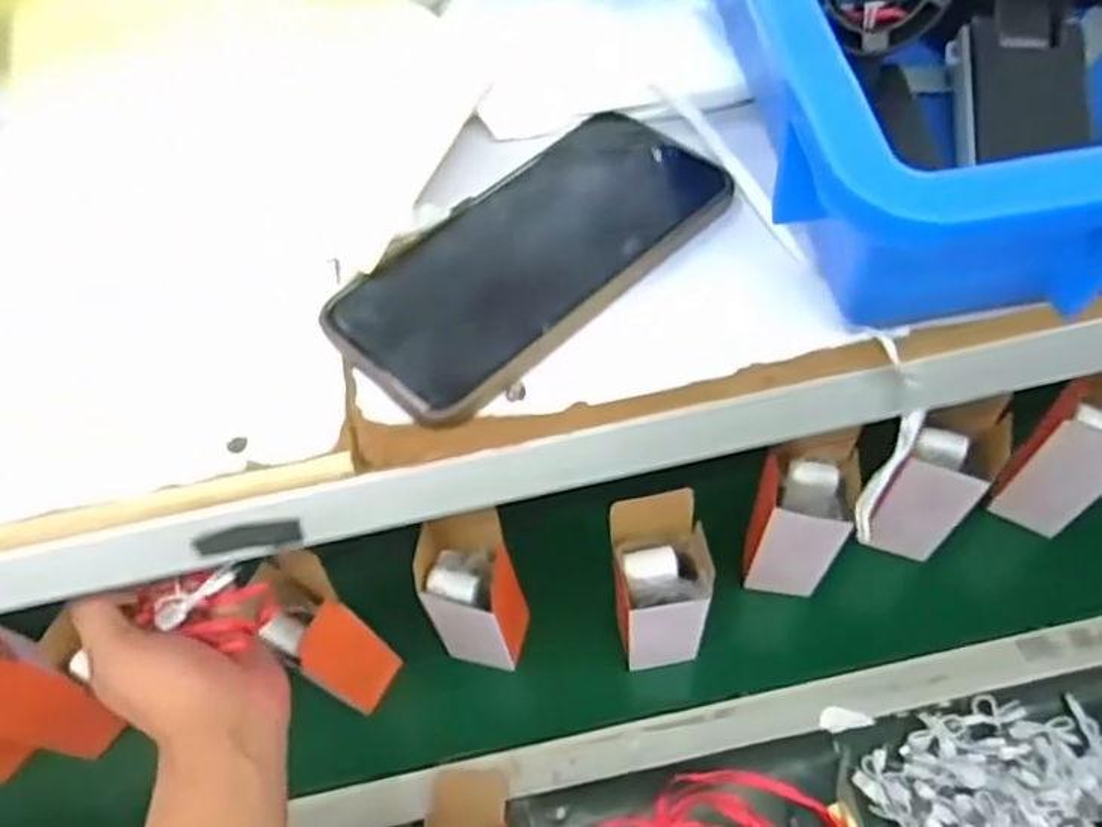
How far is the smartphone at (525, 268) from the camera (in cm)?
32.6
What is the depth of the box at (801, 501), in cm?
73.3
